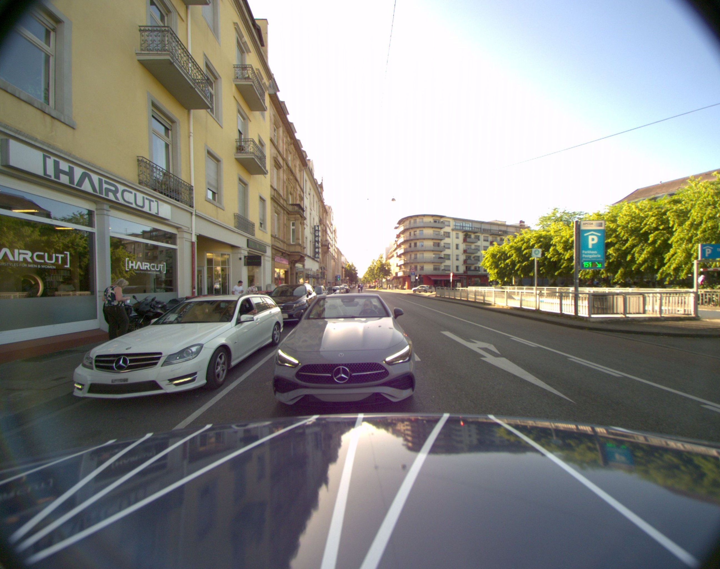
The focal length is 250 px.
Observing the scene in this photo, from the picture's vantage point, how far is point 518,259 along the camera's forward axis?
96.3ft

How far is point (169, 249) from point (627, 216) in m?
28.6

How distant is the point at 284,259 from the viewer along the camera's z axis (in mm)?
22245

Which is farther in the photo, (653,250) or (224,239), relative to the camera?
(653,250)

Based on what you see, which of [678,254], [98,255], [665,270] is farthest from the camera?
[665,270]

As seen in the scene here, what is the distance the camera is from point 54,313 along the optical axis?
18.9 feet

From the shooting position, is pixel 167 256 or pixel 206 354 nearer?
pixel 206 354

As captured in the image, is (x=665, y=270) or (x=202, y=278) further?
(x=665, y=270)

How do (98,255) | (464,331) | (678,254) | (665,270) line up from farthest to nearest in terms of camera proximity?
(665,270), (678,254), (464,331), (98,255)

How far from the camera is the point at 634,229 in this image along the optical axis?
18.0 meters

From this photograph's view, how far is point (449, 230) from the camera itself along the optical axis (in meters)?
63.5

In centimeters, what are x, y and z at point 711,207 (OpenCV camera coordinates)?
(2008, -459, 1449)

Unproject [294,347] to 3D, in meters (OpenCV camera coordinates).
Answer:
(-0.91, 0.81, 3.41)

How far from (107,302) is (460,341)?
29.5ft

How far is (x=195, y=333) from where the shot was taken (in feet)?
14.3

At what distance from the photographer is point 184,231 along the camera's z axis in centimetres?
973

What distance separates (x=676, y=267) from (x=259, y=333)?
966 inches

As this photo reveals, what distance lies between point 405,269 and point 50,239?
190 ft

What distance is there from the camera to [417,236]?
198ft

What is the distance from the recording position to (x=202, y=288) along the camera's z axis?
13.3 metres

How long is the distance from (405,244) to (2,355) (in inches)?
2529

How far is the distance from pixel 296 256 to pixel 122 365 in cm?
2112

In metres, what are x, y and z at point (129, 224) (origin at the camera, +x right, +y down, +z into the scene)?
(-7.00, -1.90, 7.63)
